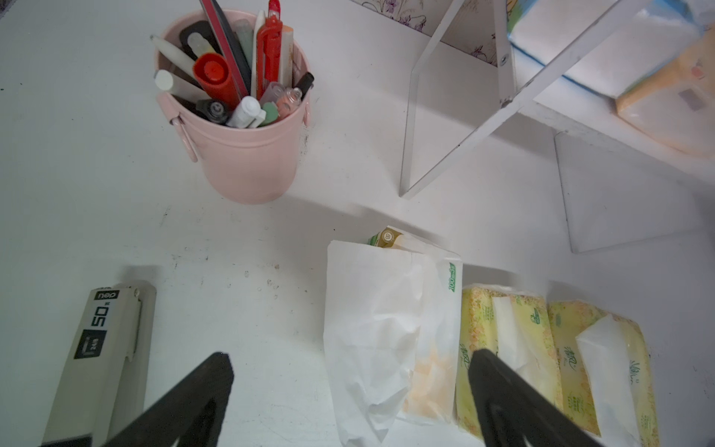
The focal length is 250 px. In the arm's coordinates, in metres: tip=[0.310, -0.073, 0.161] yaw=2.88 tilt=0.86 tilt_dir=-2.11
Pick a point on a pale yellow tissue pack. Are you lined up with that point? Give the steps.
Pale yellow tissue pack: at (572, 315)
Where the gripper would land if lowered straight down: (303, 336)
Offset right in the picture ~ 0.306 m
Offset up in the picture ~ 0.017 m
Picture right, in the arm's axes = (cos(yaw), sin(yaw)) = (cos(2.88), sin(2.88)) = (-0.966, 0.259)
Picture up, in the arm's axes = (-sin(yaw), cos(yaw)) = (-0.259, -0.966)
Move = offset right * picture right + offset up * picture up = 0.306 * (-0.966, 0.259) + 0.017 * (-0.259, -0.966) = (-0.300, 0.063) m
Target = tip + move = (0.310, -0.073) + (-0.300, 0.063) = (0.010, -0.010) m
Length of the move = sqrt((-0.300)**2 + 0.063**2) = 0.307 m
Lined up (within 0.02 m)? 0.307 >= 0.02, so no
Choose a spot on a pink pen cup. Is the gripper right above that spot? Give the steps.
Pink pen cup: at (249, 159)
Where the gripper would land if lowered straight down: (303, 336)
Offset right in the picture ~ -0.056 m
Offset up in the picture ~ 0.116 m
Picture right, in the arm's axes = (cos(yaw), sin(yaw)) = (cos(2.88), sin(2.88)) = (-0.966, 0.259)
Picture up, in the arm's axes = (-sin(yaw), cos(yaw)) = (-0.259, -0.966)
Move = offset right * picture right + offset up * picture up = -0.056 * (-0.966, 0.259) + 0.116 * (-0.259, -0.966) = (0.024, -0.127) m
Target = tip + move = (0.310, -0.073) + (0.024, -0.127) = (0.334, -0.200) m
Length of the move = sqrt(0.024**2 + (-0.127)**2) = 0.129 m
Lined up (within 0.02 m)? 0.129 >= 0.02, so no
